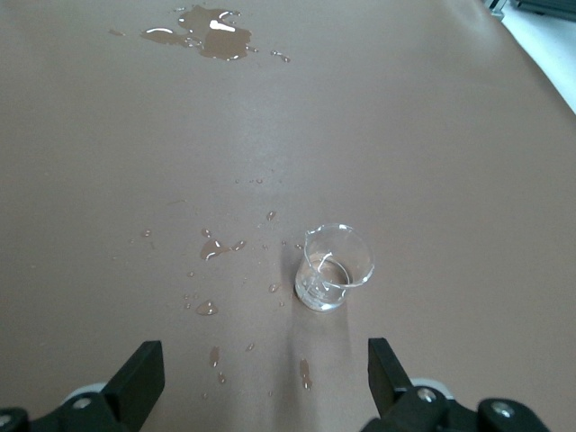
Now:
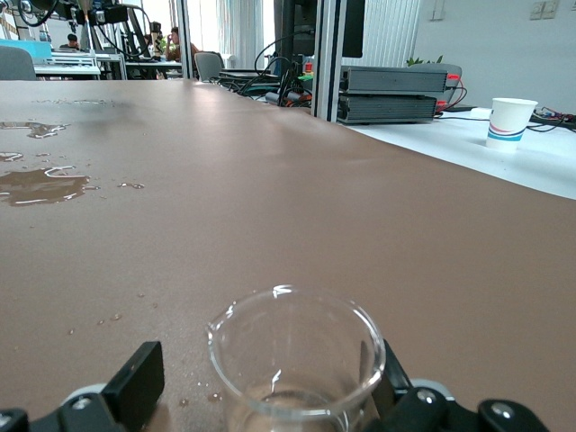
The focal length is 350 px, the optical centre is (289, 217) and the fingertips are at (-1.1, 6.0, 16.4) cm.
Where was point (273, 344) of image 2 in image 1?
[332, 242]
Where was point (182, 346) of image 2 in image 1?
[289, 213]
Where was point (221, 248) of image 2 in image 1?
[330, 151]
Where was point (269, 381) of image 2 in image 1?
[324, 255]
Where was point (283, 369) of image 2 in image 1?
[333, 253]
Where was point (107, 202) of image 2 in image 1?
[262, 71]
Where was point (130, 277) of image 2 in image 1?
[269, 153]
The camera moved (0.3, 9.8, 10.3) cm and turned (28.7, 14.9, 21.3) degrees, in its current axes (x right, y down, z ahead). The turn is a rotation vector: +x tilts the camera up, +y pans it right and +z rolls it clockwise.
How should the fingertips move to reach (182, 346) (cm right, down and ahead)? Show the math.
Same point in image 1: (289, 213)
Lens distortion: small
Without the rotation = (289, 213) rotated by (-28.7, -14.9, -21.3) degrees = (225, 423)
Shift in y = 423 - 346 = 77 px
Pixels from centre = 423 - 217 = 206 px
Depth = (focal length · move down - pixels from centre · move ahead) / shift = (350 · 9.8 - 206 · 10.3) / 77 = (3430 - 2121.8) / 77 = 1308.2 / 77 = 17.0 cm
Right of the camera ≈ -5.3 cm
Down from the camera ≈ 6.4 cm
Offset = (right, down, depth) - fingertips = (-5.3, 6.4, 17.0) - (-1.1, 6.0, 16.4) = (-4.2, 0.4, 0.6) cm
Between the fingers? maybe
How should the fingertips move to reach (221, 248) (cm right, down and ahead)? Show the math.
Same point in image 1: (330, 151)
Lens distortion: small
Without the rotation = (330, 151) rotated by (-28.7, -14.9, -21.3) degrees = (245, 335)
Shift in y = 335 - 248 = 87 px
Pixels from centre = 335 - 217 = 118 px
Depth = (focal length · move down - pixels from centre · move ahead) / shift = (350 · 9.8 - 118 · 10.3) / 87 = (3430 - 1215.4) / 87 = 2214.6 / 87 = 25.5 cm
Right of the camera = (x - centre x) · depth / focal length = (221 - 289) · 25.5 / 350 = -5.0 cm
Down from the camera = (y - centre y) · depth / focal length = (248 - 217) · 25.5 / 350 = 2.3 cm
Offset = (right, down, depth) - fingertips = (-5.0, 2.3, 25.5) - (-1.1, 6.0, 16.4) = (-3.9, -3.7, 9.1) cm
Between the fingers? no
